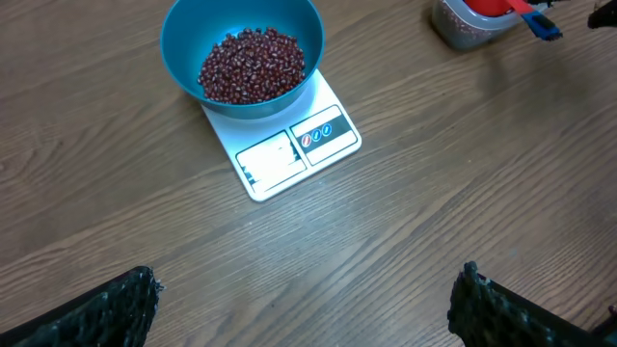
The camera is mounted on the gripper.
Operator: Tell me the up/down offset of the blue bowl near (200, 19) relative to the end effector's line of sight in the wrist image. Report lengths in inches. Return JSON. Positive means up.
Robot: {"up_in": 2.9}
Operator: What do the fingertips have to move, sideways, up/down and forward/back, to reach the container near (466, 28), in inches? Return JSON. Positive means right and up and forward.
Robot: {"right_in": 7.9, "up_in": 2.6, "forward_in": 14.6}
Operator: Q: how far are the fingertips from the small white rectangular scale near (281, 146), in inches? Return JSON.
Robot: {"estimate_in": 11.4}
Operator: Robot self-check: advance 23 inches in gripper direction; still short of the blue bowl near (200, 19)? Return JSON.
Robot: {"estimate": false}
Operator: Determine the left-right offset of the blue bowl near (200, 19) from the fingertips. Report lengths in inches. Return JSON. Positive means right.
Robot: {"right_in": -5.0}
